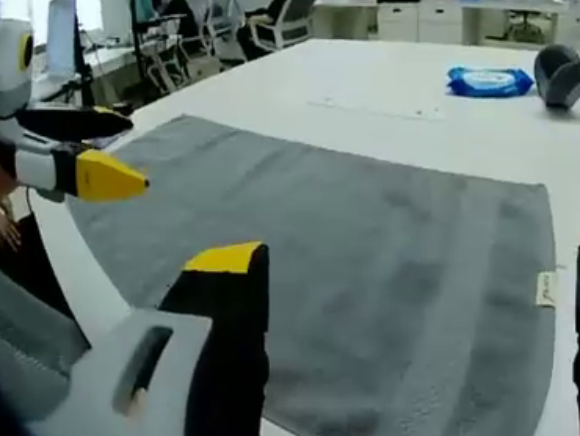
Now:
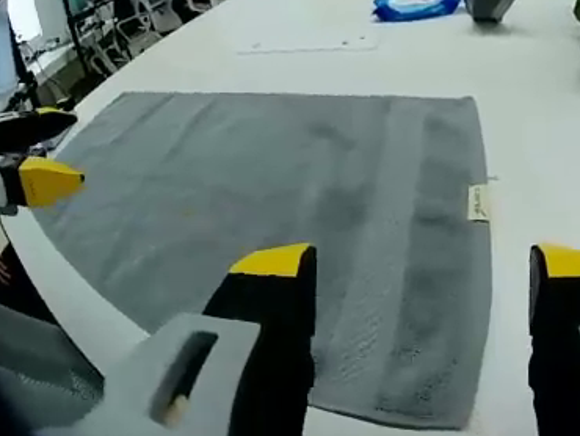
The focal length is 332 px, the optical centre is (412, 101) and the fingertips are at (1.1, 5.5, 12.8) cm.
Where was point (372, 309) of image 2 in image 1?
[435, 380]
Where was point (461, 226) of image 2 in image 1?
[528, 310]
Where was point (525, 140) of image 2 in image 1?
out of view
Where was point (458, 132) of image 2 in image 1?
[530, 218]
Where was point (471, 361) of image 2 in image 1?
[525, 434]
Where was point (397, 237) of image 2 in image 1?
[465, 314]
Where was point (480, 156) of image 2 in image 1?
[550, 244]
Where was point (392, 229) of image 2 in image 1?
[461, 306]
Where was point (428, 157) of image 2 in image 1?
[500, 240]
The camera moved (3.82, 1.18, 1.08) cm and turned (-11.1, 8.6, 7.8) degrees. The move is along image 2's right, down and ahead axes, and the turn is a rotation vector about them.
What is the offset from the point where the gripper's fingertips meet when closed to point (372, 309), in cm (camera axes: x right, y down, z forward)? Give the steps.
In image 1: (435, 380)
Lens distortion: too large to triangulate
Estimated depth ≈ 18.9 cm
Right of the camera ≈ -2.7 cm
Down from the camera ≈ 13.9 cm
Offset = (right, down, depth) - fingertips = (-2.7, 13.9, 18.9) - (1.1, 5.5, 12.8) = (-3.8, 8.4, 6.1) cm
If I closed now, would that point be between the fingertips? no
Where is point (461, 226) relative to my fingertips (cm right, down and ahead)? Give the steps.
In image 1: (528, 310)
Lens distortion: too large to triangulate
Estimated depth ≈ 24.4 cm
Right of the camera ≈ 3.9 cm
Down from the camera ≈ 9.8 cm
Offset = (right, down, depth) - fingertips = (3.9, 9.8, 24.4) - (1.1, 5.5, 12.8) = (2.8, 4.3, 11.6) cm
If I closed now, would that point be between the fingertips? no
